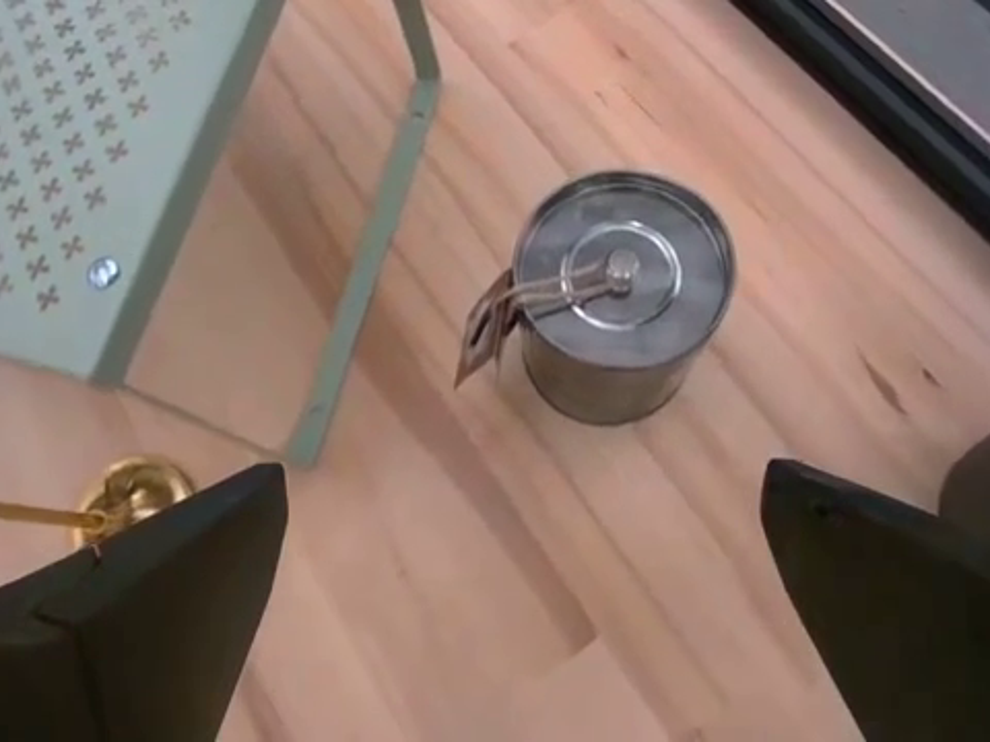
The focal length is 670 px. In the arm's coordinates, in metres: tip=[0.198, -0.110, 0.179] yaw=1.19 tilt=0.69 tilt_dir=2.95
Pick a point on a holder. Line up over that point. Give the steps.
Holder: pixel (120, 501)
Where the gripper would land: (558, 556)
Gap right in the picture ≈ -0.204 m
Gap up in the picture ≈ 0.025 m
Picture right, in the arm's axes = (cos(yaw), sin(yaw)) = (cos(1.19), sin(1.19)) = (0.372, 0.928)
Picture up, in the arm's axes = (-sin(yaw), cos(yaw)) = (-0.928, 0.372)
Move = gap right × picture right + gap up × picture up = -0.204 × (0.372, 0.928) + 0.025 × (-0.928, 0.372) = (-0.099, -0.180) m
New position = tip + move = (0.198, -0.110) + (-0.099, -0.180) = (0.099, -0.290) m
Length of the move = √((-0.099)² + (-0.180)²) = 0.205 m
Lined up before moving (within 0.02 m)? 0.205 ≥ 0.02, so no
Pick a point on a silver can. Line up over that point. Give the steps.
Silver can: pixel (621, 295)
Where the gripper would land: (558, 556)
Gap right in the picture ≈ 0.027 m
Gap up in the picture ≈ 0.083 m
Picture right, in the arm's axes = (cos(yaw), sin(yaw)) = (cos(1.19), sin(1.19)) = (0.372, 0.928)
Picture up, in the arm's axes = (-sin(yaw), cos(yaw)) = (-0.928, 0.372)
Move = gap right × picture right + gap up × picture up = 0.027 × (0.372, 0.928) + 0.083 × (-0.928, 0.372) = (-0.067, 0.056) m
New position = tip + move = (0.198, -0.110) + (-0.067, 0.056) = (0.131, -0.054) m
Length of the move = √((-0.067)² + 0.056²) = 0.087 m
Lined up before moving (within 0.02 m)? 0.087 ≥ 0.02, so no
